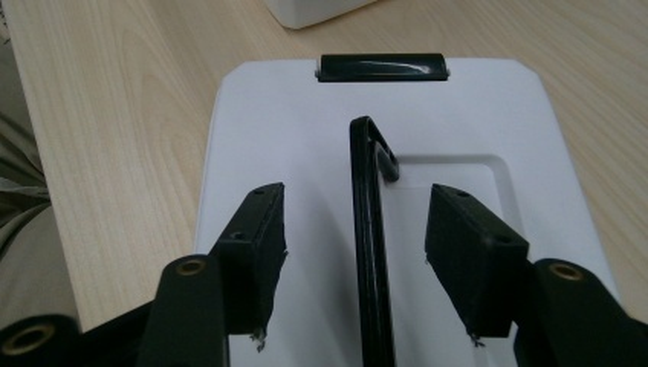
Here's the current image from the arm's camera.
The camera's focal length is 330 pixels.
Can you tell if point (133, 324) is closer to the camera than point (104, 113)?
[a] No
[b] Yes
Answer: [b]
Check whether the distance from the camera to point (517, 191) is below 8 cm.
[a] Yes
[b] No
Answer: [b]
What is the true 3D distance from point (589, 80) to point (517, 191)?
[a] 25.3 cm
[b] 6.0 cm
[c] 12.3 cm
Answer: [c]
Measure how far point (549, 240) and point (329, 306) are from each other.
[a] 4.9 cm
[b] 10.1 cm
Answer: [b]
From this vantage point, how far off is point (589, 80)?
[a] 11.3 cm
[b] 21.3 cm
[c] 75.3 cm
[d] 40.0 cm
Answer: [b]
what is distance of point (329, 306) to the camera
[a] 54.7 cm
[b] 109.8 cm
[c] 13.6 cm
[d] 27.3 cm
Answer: [c]
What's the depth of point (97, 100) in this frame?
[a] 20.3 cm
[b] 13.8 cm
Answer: [a]
